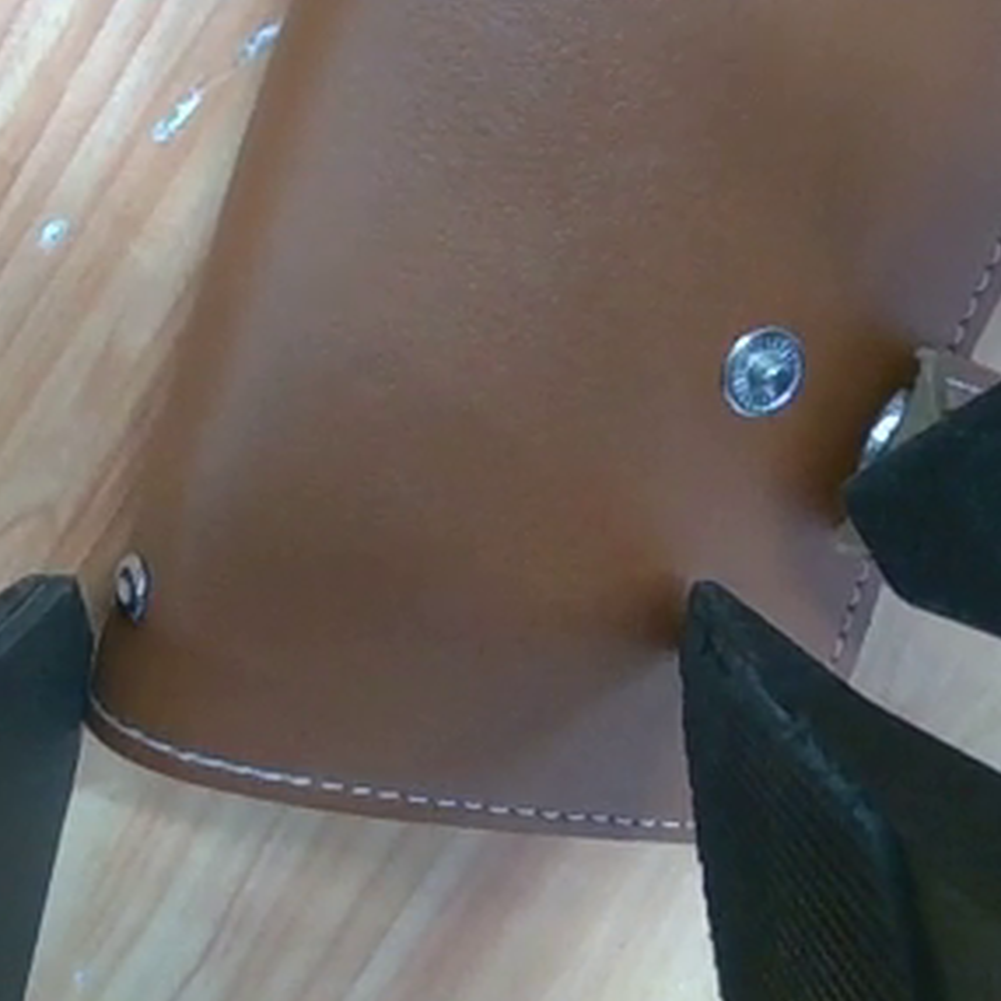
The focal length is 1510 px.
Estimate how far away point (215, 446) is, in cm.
14.5
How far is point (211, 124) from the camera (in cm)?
14.6
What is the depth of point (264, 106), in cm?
14.4
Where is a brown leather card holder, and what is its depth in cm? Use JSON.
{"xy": [705, 5], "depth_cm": 14.1}
